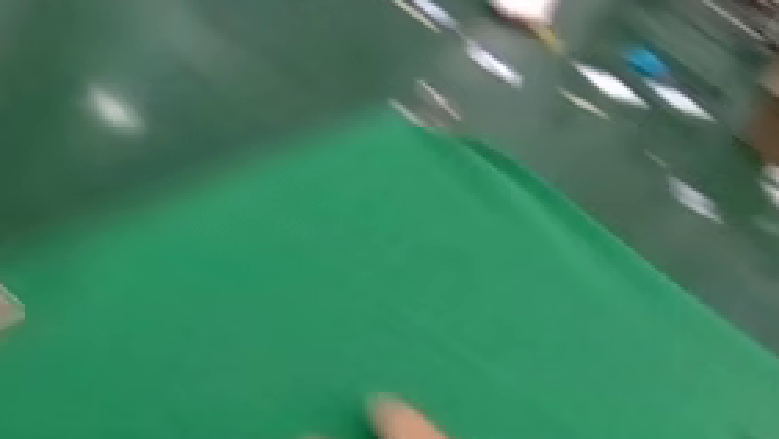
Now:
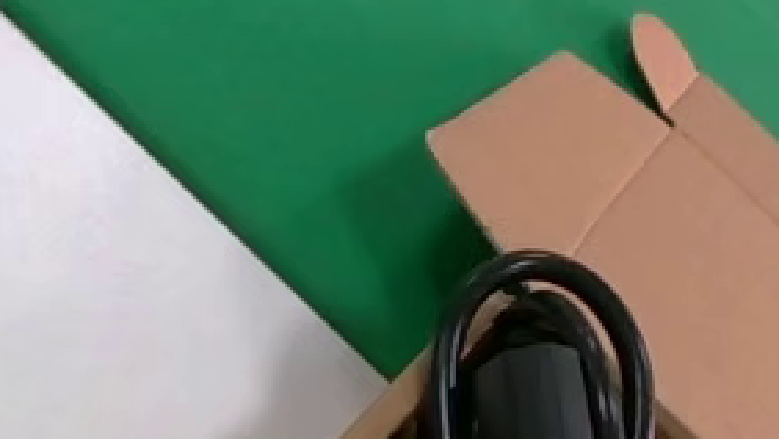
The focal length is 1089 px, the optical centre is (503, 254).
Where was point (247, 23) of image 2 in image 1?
out of view
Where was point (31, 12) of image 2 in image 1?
out of view
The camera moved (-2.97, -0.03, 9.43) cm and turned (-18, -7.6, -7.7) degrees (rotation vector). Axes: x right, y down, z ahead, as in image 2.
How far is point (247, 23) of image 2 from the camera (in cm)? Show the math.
In image 1: out of view, so can't triangulate
Depth ≈ 32.3 cm
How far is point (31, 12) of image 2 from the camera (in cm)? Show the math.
In image 1: out of view, so can't triangulate
Depth ≈ 28.4 cm
